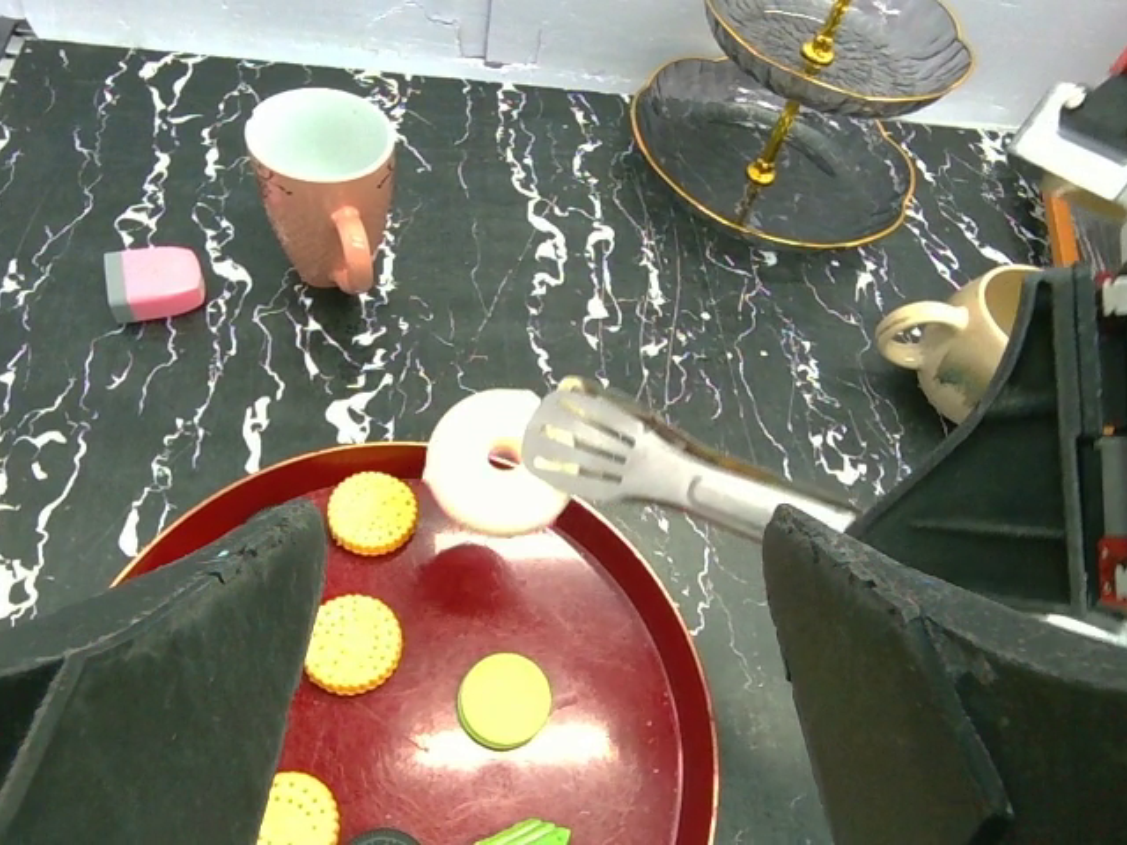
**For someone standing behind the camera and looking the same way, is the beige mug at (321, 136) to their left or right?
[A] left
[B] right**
[A]

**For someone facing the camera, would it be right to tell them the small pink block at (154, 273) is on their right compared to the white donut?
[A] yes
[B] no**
[A]

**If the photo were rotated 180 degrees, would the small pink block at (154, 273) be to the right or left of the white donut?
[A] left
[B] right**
[B]

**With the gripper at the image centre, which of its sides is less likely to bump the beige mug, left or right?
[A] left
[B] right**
[B]

